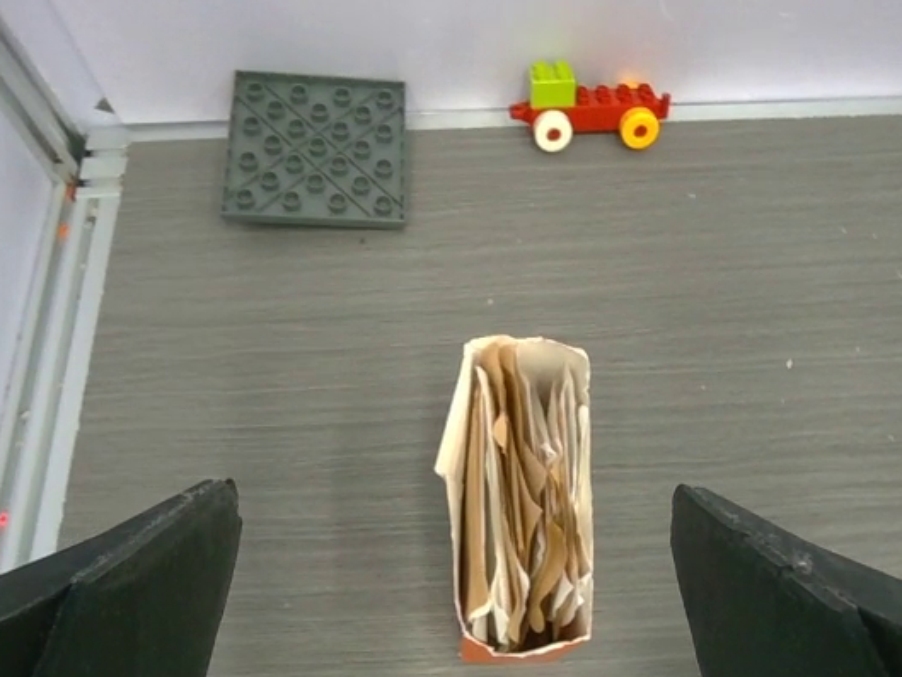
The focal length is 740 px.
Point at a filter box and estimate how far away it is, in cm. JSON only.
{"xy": [519, 512], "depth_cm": 29.9}
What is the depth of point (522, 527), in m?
0.30
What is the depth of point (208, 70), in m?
0.55
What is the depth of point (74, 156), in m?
0.57
